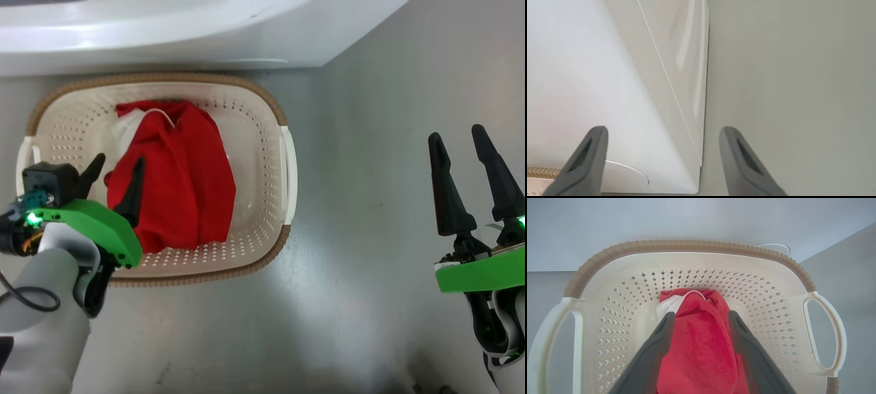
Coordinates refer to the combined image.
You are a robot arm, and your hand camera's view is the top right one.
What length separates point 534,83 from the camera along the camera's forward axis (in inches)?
8.06

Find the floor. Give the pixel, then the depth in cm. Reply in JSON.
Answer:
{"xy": [862, 84], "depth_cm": 45.8}

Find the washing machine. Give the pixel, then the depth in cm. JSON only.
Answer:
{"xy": [545, 26], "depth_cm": 16.0}

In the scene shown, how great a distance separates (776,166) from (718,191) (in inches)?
3.30

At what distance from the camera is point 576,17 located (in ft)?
0.508

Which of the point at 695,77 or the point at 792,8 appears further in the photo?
the point at 792,8

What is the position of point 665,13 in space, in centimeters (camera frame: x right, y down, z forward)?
(-3.6, -8.4, 27.4)

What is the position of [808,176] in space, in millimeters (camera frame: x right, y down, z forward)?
(132, 99, 386)

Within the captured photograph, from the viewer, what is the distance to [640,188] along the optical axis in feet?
1.199

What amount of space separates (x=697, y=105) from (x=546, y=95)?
8.64 inches

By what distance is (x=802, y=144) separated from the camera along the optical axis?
1.361ft

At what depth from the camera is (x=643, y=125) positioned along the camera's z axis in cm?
24.4

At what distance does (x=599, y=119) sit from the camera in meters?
0.239

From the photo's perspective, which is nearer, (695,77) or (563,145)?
(563,145)

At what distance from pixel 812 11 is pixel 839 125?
26.2 centimetres

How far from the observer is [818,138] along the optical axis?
415 millimetres

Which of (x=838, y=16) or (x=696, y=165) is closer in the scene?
(x=696, y=165)

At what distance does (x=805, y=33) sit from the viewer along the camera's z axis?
55.0 cm

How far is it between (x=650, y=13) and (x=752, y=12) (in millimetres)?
433
